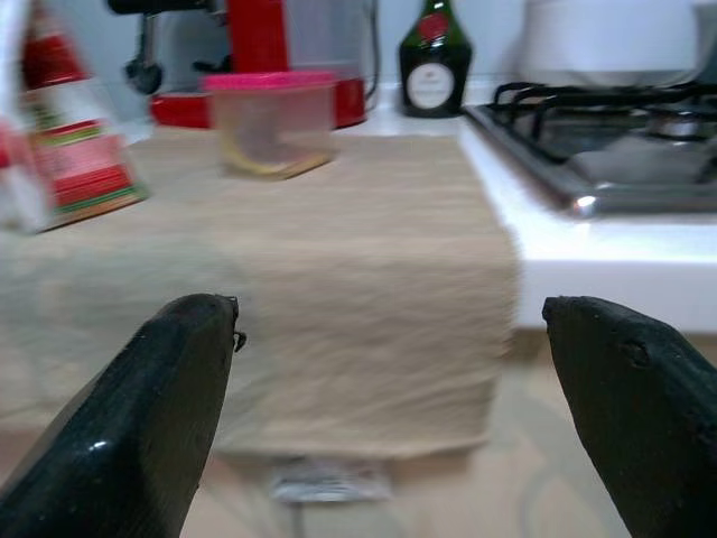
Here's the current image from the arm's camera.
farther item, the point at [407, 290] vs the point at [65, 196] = the point at [65, 196]
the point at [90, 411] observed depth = 58 mm
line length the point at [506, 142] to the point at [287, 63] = 263 mm
